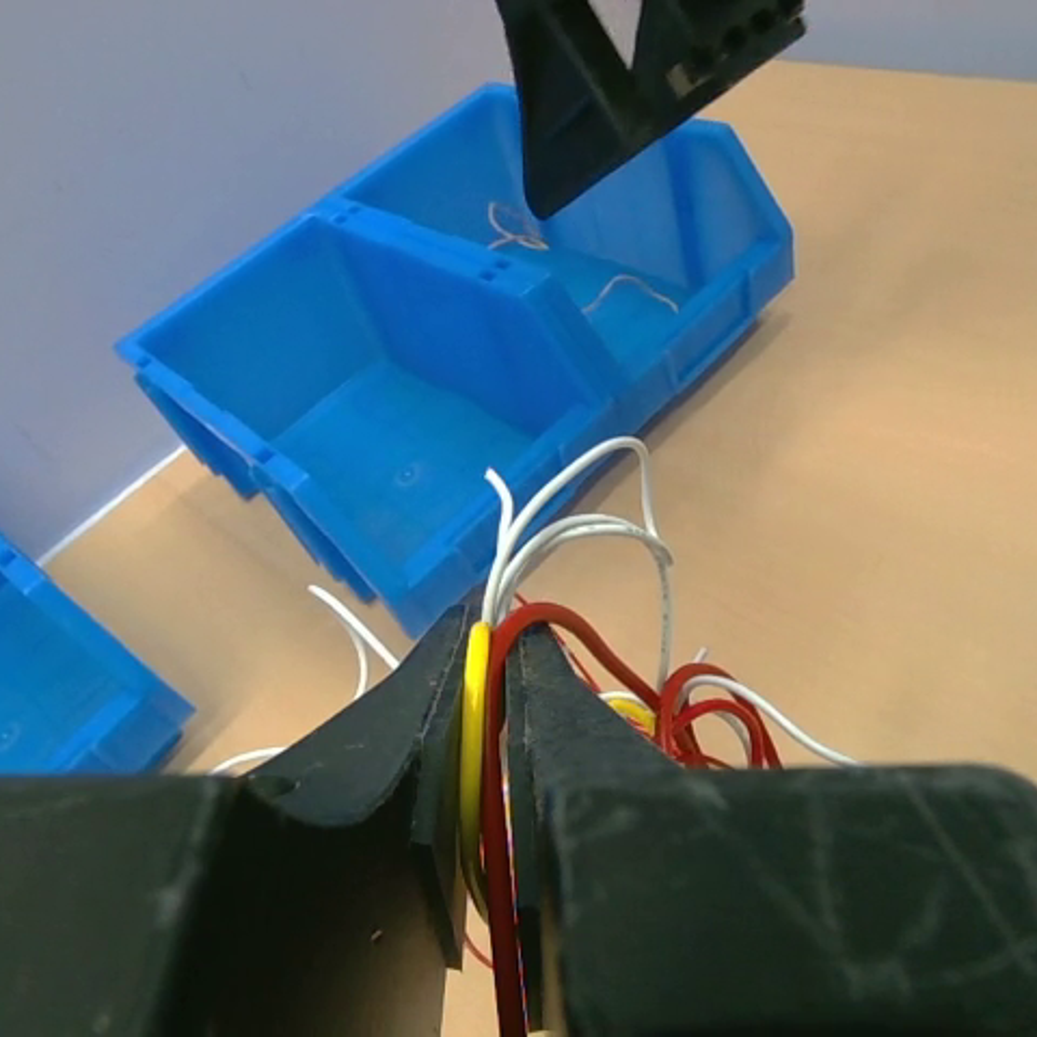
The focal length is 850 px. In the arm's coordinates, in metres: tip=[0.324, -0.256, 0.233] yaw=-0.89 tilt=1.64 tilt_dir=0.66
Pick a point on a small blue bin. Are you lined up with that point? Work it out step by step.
Small blue bin: at (420, 335)
Going straight down, the gripper lands at: (683, 975)
Offset right in the image ~ -0.108 m
Offset up in the image ~ 0.356 m
Image right, in the arm's axes = (cos(yaw), sin(yaw)) = (cos(-0.89), sin(-0.89)) = (0.629, -0.777)
Image up, in the arm's axes = (-sin(yaw), cos(yaw)) = (0.777, 0.629)
Move = offset right * image right + offset up * image up = -0.108 * (0.629, -0.777) + 0.356 * (0.777, 0.629) = (0.209, 0.308) m
Goal = tip + move = (0.324, -0.256) + (0.209, 0.308) = (0.533, 0.052) m
Distance to move = sqrt(0.209**2 + 0.308**2) = 0.372 m
Lined up (within 0.02 m)? 0.372 >= 0.02, so no
